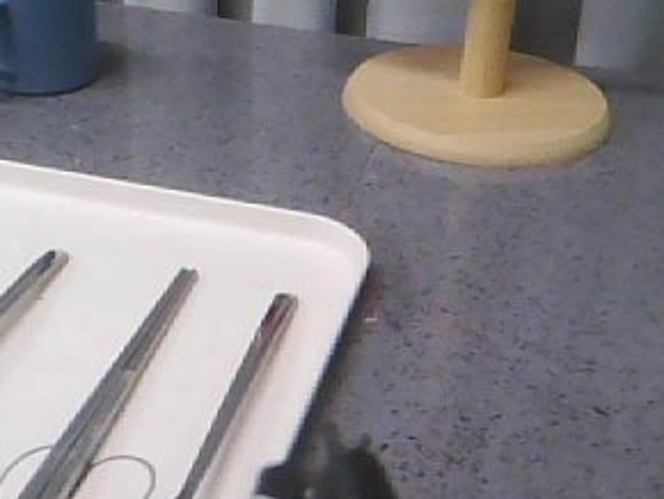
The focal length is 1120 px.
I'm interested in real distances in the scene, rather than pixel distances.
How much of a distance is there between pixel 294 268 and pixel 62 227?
104 millimetres

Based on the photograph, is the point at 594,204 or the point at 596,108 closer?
the point at 594,204

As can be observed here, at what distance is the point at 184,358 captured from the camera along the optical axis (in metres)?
0.413

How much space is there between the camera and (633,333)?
17.69 inches

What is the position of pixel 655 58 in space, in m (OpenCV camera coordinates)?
(0.201, -0.119, 0.708)

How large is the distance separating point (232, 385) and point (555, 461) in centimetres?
11.3

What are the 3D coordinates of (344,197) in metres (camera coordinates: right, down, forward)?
(0.006, -0.024, 0.533)

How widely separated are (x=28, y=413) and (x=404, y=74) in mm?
339

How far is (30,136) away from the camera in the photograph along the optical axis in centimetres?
57.0

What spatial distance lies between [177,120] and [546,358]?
0.259m

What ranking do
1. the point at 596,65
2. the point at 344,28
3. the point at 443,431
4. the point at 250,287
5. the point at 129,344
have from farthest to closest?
the point at 344,28 → the point at 596,65 → the point at 250,287 → the point at 129,344 → the point at 443,431

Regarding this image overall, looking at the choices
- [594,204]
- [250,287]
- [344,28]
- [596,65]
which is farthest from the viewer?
[344,28]

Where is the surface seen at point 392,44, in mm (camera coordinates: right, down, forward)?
(39, -132, 724)

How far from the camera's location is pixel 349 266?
1.533 feet

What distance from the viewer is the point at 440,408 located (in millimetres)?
399

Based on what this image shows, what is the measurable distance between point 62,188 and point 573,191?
0.245m

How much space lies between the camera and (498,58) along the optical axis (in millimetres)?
615

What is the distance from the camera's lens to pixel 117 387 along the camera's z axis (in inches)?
15.47

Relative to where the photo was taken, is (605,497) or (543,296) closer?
(605,497)

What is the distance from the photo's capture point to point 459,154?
22.54 inches

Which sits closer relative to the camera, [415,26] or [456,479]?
[456,479]

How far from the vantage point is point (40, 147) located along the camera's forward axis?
560 millimetres

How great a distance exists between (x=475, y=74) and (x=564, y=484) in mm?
304
